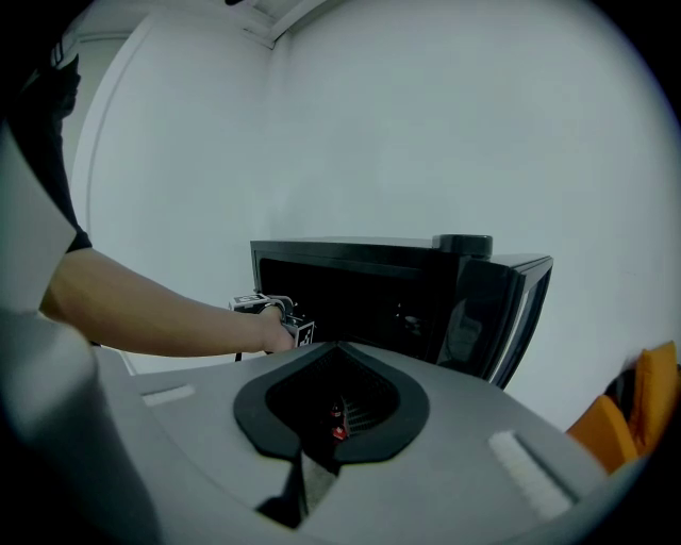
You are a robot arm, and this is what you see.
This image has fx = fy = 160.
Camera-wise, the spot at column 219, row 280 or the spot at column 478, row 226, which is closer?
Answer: spot at column 478, row 226
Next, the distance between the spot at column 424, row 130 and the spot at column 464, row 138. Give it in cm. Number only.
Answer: 13.3
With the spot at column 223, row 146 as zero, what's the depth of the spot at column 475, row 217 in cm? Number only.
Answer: -27.0
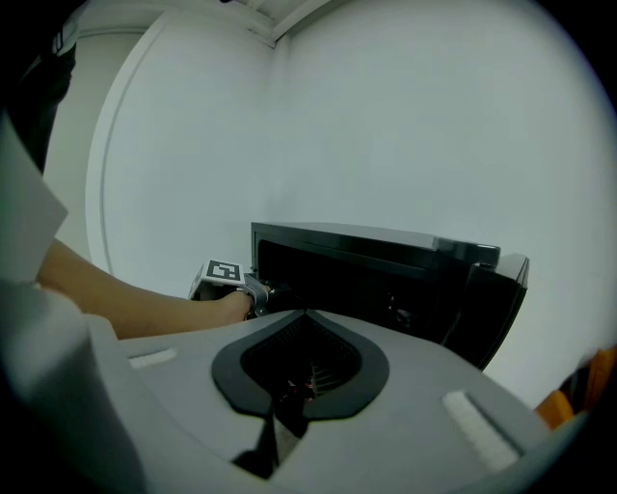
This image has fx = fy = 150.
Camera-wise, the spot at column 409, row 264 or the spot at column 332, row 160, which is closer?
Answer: spot at column 409, row 264
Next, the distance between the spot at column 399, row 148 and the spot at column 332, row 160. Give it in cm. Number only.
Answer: 29.0
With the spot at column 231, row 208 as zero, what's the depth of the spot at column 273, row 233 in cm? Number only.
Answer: -56.7
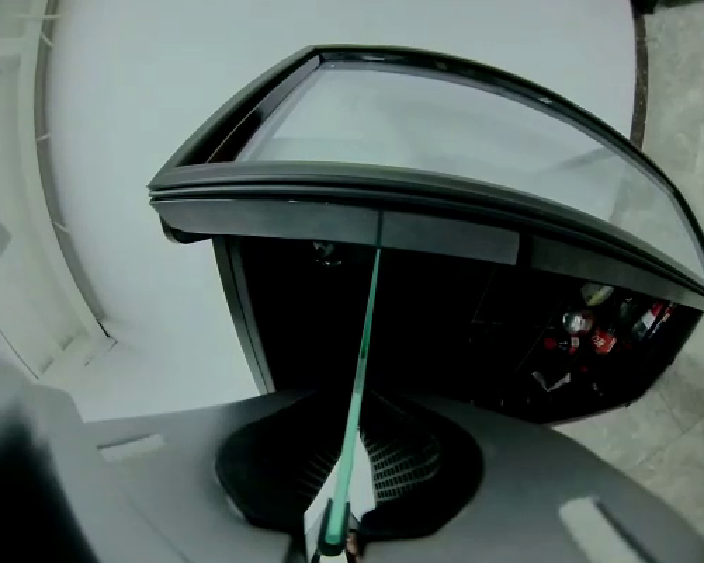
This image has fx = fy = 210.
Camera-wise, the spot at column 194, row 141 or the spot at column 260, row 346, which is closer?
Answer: spot at column 194, row 141
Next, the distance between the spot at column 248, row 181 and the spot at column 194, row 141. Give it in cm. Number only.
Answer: 8.0
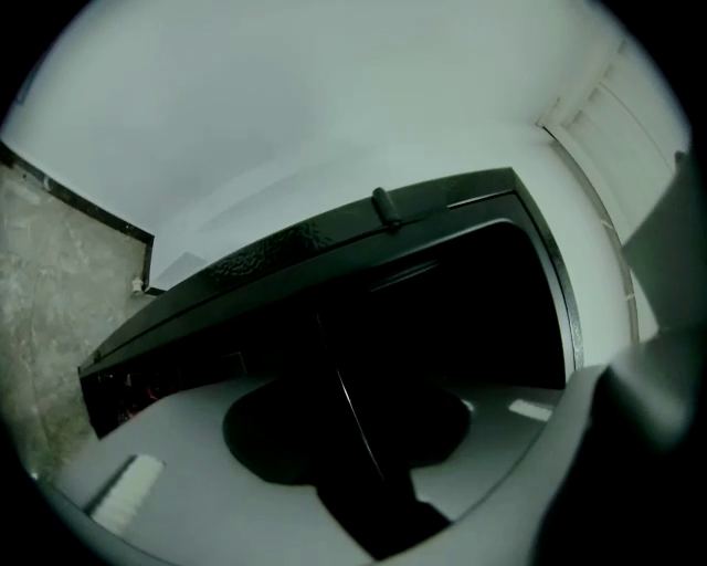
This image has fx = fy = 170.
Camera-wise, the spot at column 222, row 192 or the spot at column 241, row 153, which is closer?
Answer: spot at column 241, row 153
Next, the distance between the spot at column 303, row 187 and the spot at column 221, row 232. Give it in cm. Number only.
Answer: 36.4
